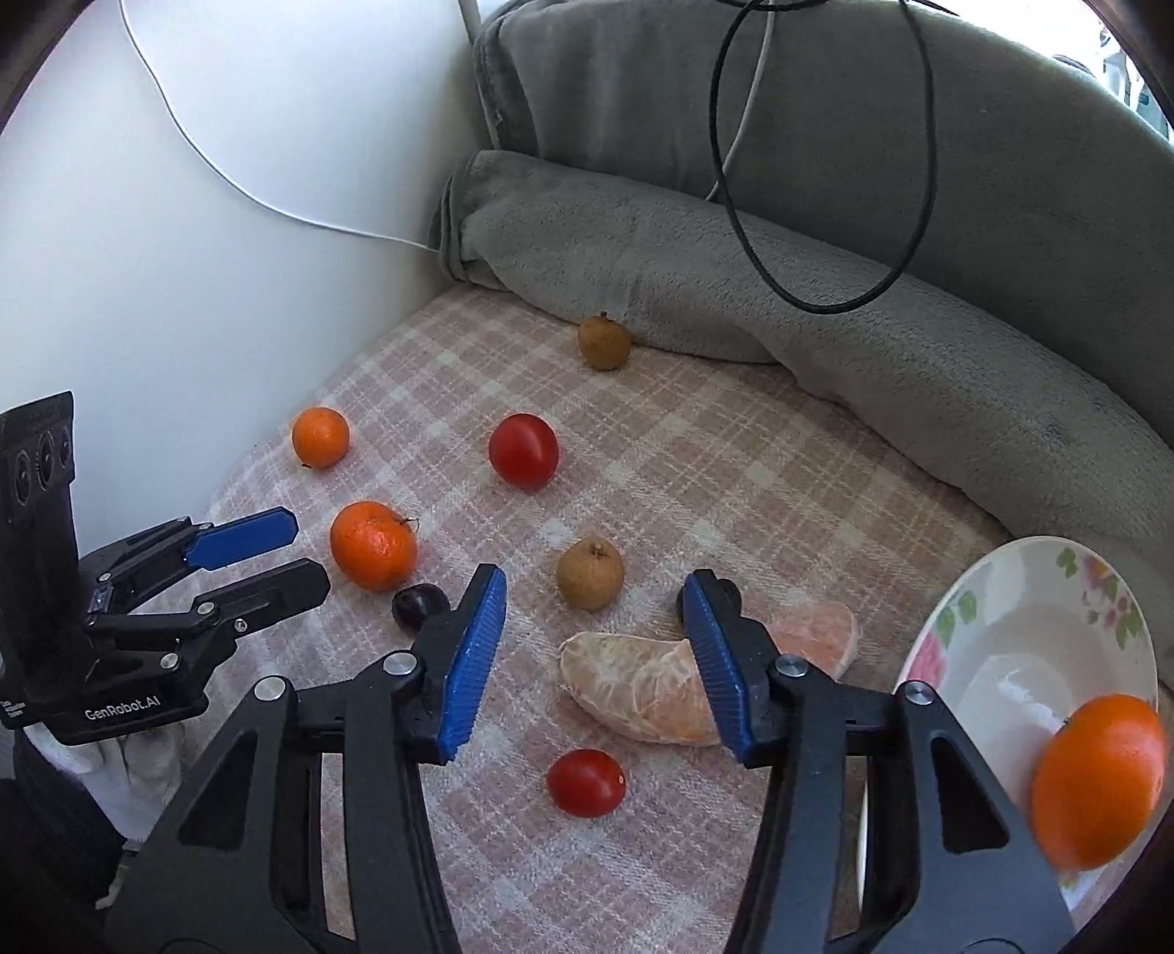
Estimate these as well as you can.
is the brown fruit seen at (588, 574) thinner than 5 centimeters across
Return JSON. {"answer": true}
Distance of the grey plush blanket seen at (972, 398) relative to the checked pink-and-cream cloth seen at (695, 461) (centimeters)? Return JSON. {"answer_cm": 12.7}
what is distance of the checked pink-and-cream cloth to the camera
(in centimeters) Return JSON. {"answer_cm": 19.9}
